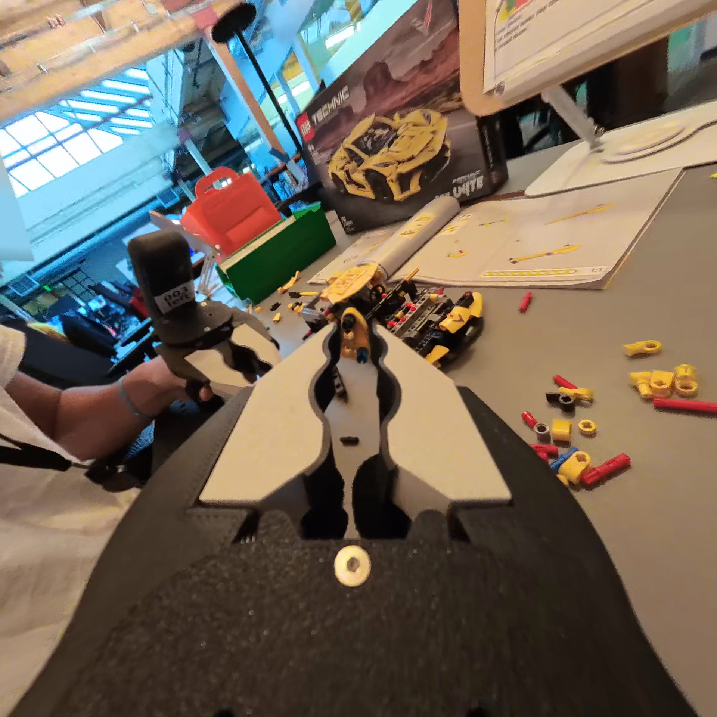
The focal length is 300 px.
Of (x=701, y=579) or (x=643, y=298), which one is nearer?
(x=701, y=579)

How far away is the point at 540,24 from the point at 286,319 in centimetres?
47.6

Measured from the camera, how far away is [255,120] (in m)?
4.68

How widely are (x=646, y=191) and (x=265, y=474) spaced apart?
0.43 meters

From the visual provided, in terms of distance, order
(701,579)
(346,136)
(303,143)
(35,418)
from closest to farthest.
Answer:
(701,579), (35,418), (346,136), (303,143)

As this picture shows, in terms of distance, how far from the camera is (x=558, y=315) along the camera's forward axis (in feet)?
0.78

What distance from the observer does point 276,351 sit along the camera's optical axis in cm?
29.1

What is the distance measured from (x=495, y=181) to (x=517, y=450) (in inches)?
21.75

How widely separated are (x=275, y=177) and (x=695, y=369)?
15.336ft

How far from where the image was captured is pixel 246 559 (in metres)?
0.05

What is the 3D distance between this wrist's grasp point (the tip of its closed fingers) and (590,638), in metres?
0.13

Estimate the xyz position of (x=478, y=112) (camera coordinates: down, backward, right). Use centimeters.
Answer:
(-32.3, -39.6, 15.7)

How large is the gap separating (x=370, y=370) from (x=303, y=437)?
22.9 cm

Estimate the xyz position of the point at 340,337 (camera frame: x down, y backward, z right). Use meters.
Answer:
(-0.010, -0.145, -0.009)

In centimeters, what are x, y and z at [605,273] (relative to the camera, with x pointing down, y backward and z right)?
(-6.7, -23.9, 19.7)

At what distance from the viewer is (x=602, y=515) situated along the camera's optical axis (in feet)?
0.45

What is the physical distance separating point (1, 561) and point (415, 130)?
2.247ft

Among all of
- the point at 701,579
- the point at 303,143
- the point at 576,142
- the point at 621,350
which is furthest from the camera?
the point at 303,143

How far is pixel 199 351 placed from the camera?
0.28m

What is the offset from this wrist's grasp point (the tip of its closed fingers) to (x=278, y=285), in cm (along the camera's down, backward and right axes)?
(-16.1, -57.8, -19.5)

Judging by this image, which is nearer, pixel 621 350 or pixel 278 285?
pixel 621 350

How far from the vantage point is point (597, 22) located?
0.27 meters

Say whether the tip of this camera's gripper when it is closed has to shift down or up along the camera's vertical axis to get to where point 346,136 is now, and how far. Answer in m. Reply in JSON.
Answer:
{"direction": "up", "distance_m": 0.419}

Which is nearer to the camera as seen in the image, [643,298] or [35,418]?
[643,298]

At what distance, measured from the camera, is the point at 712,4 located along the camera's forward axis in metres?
0.22

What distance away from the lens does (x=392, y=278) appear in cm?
42.5

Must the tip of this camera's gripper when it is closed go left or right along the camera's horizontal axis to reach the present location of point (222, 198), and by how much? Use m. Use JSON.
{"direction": "left", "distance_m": 0.494}
